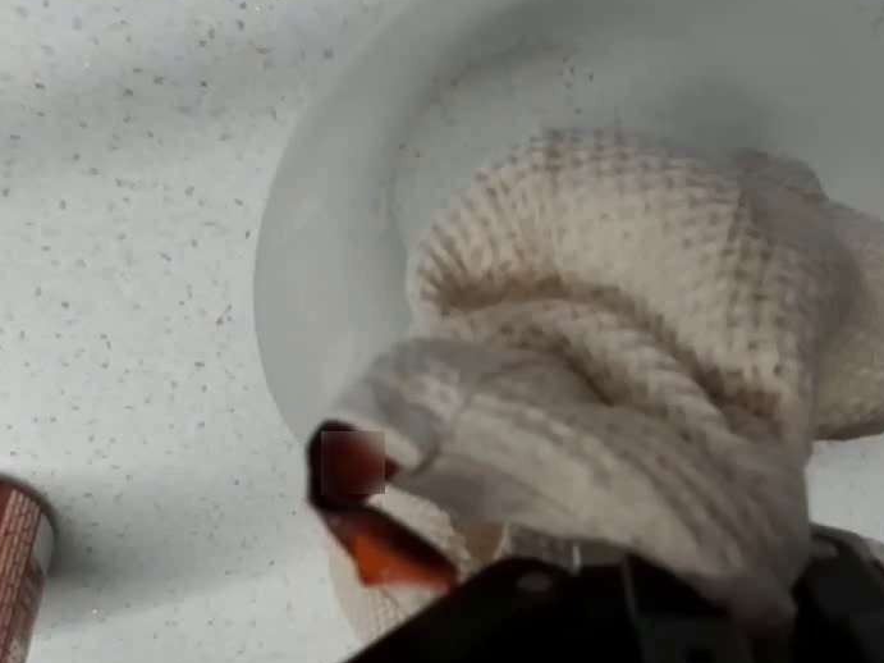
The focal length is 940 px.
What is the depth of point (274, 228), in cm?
23.4
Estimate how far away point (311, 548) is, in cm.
41.2
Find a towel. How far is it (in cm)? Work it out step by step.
Pixel: (679, 319)
Edge pixels: (416, 246), (804, 464)
Size in pixels = √((804 - 416)² + (464 - 246)²) = 445 px
True size ≈ 7.3 cm
Distance = focal length × true size / size in pixels = 940 × 7.3 / 445 = 15.4 cm
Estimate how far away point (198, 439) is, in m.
0.37
